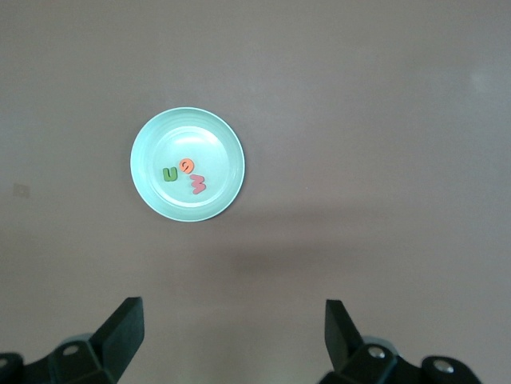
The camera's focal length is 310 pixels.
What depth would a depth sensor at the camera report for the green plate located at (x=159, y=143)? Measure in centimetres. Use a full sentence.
The green plate located at (x=159, y=143) is at a depth of 55.1 centimetres.

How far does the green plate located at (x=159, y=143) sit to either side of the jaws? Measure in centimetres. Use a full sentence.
The TCP must translate sideways to align with the green plate located at (x=159, y=143), by 16.1 centimetres to the left.

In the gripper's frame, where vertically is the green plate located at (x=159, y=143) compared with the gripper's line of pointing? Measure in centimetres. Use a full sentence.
Looking through the wrist camera, the vertical separation between the gripper's forward line and the green plate located at (x=159, y=143) is 10.3 centimetres up.

